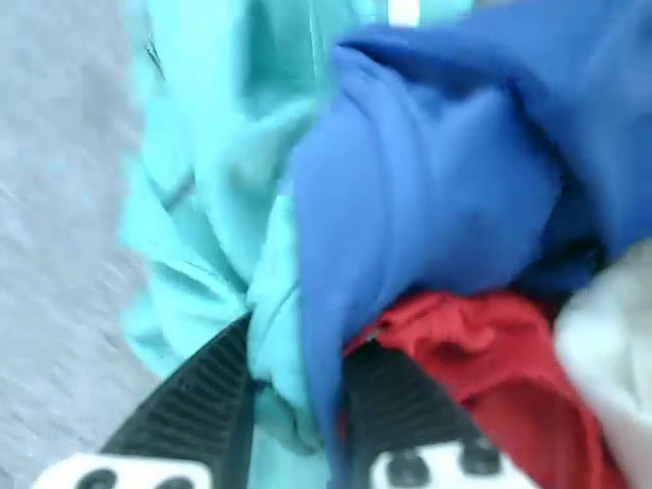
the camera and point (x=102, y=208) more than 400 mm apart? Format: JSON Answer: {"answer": false}
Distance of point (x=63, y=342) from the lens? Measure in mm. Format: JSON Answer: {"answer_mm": 199}
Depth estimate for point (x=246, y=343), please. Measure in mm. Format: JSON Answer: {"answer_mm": 113}
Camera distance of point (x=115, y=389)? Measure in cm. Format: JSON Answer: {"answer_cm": 19.8}
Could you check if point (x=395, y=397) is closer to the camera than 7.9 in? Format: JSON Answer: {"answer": true}
